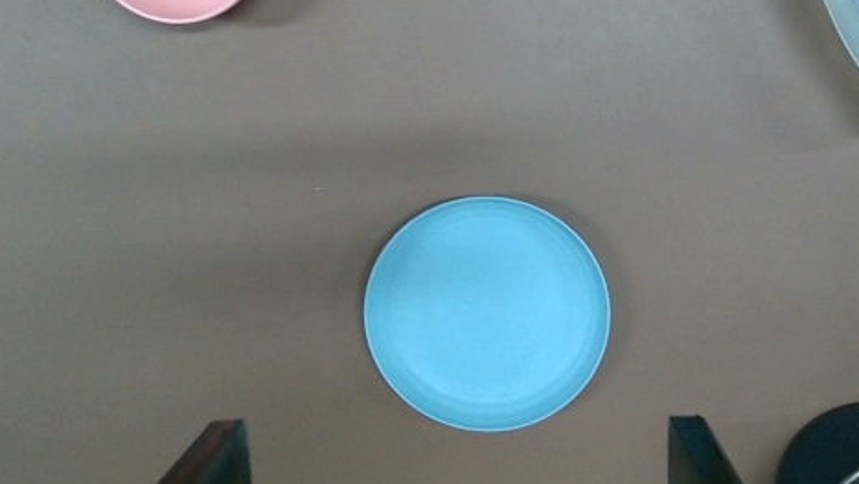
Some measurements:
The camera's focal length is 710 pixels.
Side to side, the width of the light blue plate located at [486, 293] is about 20 centimeters.
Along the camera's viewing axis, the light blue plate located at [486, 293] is 60 centimeters out.
